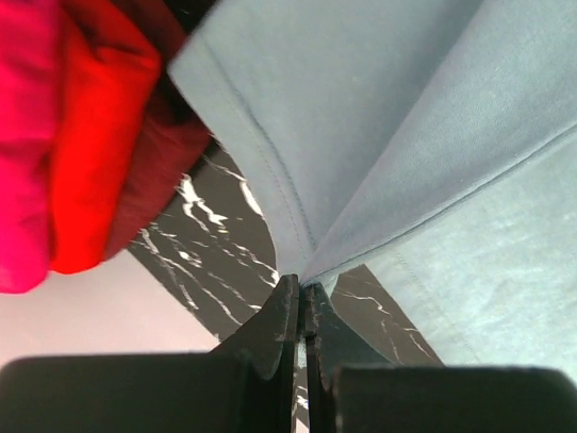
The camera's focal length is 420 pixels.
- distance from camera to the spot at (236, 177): 26.8 centimetres
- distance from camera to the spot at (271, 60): 20.4 centimetres
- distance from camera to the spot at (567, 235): 19.8 centimetres
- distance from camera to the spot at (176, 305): 37.8 centimetres
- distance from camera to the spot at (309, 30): 19.4 centimetres
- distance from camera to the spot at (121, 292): 40.3 centimetres
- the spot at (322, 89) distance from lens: 20.0 centimetres
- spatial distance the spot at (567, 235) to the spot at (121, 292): 36.8 centimetres
